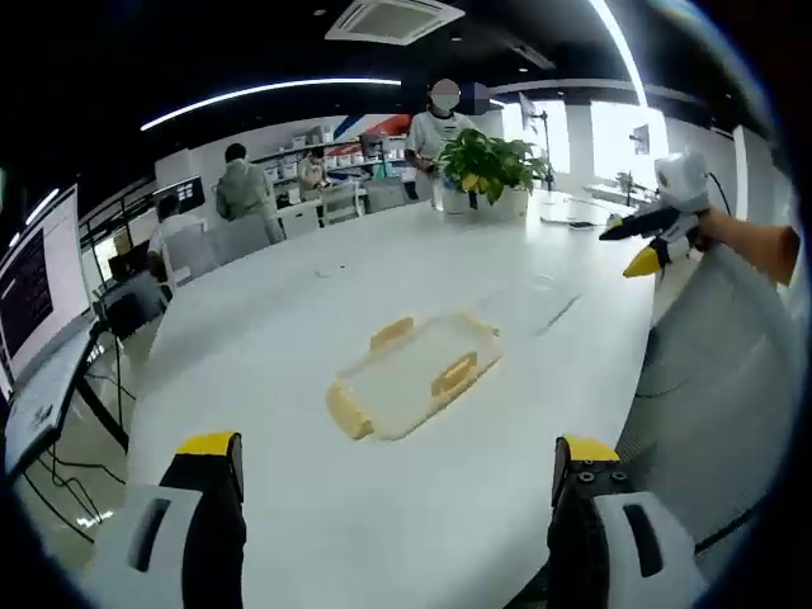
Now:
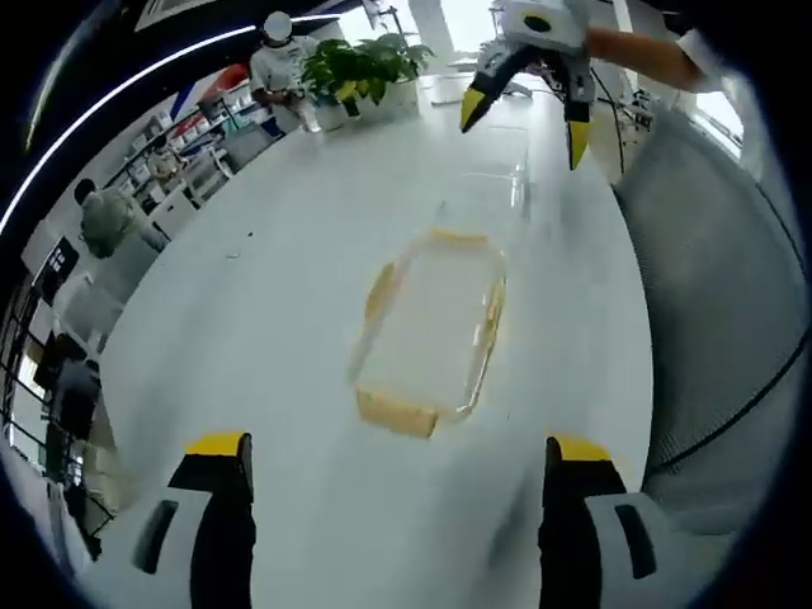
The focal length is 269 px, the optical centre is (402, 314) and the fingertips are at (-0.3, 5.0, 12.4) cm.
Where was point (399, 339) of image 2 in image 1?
[384, 370]
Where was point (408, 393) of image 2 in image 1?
[362, 402]
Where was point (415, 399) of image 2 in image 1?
[363, 408]
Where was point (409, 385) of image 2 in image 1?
[368, 399]
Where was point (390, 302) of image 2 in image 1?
[399, 346]
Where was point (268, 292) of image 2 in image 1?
[329, 307]
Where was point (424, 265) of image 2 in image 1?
[438, 333]
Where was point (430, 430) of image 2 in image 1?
[361, 435]
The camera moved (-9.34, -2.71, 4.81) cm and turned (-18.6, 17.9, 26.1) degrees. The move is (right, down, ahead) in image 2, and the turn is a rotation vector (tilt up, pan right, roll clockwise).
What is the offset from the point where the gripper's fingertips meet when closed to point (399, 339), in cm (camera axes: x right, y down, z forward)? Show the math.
Same point in image 1: (384, 370)
Lens distortion: small
Corrected for the turn = (384, 370) rotated by (18.6, -17.9, -26.1) degrees = (307, 307)
Parallax in x = 307 − 399 = -92 px
Pixels from centre = 307 − 402 = -95 px
Depth = (focal length × move right − pixels from centre × move ahead) / parallax = (269 × (-9.34) − (-95) × 4.81) / (-92) = (-2512.46 − (-456.95)) / (-92) = -2055.51 / (-92) = 22.3 cm
Right of the camera = (x − centre x) × depth / focal length = (399 − 402) × 22.3 / 269 = -0.2 cm
Down from the camera = (y − centre y) × depth / focal length = (339 − 314) × 22.3 / 269 = 2.1 cm
Offset = (right, down, depth) − fingertips = (-0.2, 2.1, 22.3) − (-0.3, 5.0, 12.4) = (0.1, -2.9, 9.9) cm
Between the fingers? no
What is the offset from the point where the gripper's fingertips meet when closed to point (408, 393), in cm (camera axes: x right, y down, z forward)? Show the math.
Same point in image 1: (362, 402)
Lens distortion: small
Corrected for the turn = (362, 402) rotated by (18.6, -17.9, -26.1) degrees = (302, 345)
Parallax in x = 302 − 408 = -106 px
Pixels from centre = 302 − 402 = -100 px
Depth = (focal length × move right − pixels from centre × move ahead) / parallax = (269 × (-9.34) − (-100) × 4.81) / (-106) = (-2512.46 − (-481)) / (-106) = -2031.46 / (-106) = 19.2 cm
Right of the camera ≈ 0.4 cm
Down from the camera ≈ 5.8 cm
Offset = (right, down, depth) − fingertips = (0.4, 5.8, 19.2) − (-0.3, 5.0, 12.4) = (0.7, 0.8, 6.8) cm
Between the fingers? no
